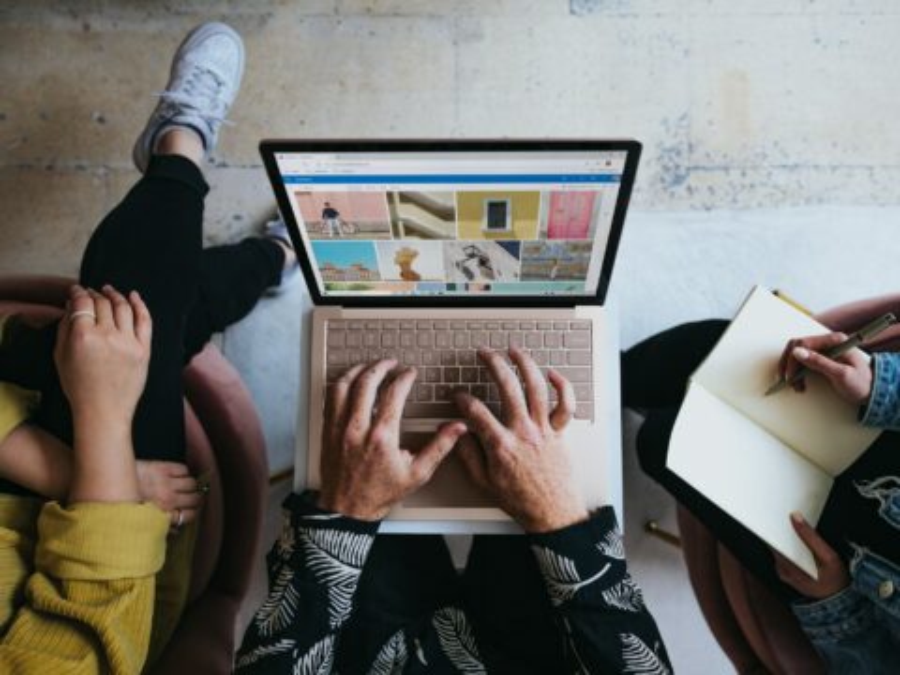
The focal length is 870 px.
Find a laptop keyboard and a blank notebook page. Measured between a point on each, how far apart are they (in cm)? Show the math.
Laptop keyboard: pixel (460, 357), depth ≈ 84.2 cm
Blank notebook page: pixel (784, 407), depth ≈ 85.8 cm
Gap across the image ≈ 32.5 cm
Depth gap = 85.8 − 84.2 = 1.6 cm
Total distance = √(gap across the image² + depth gap²) = √(32.5² + 1.6²) = 32.5 cm
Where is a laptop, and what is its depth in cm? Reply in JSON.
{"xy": [456, 285], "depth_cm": 82.6}
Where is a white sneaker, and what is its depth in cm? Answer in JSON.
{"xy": [197, 89], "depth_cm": 114.4}
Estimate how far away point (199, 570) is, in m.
0.904
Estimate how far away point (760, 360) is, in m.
0.864
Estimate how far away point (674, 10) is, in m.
1.285
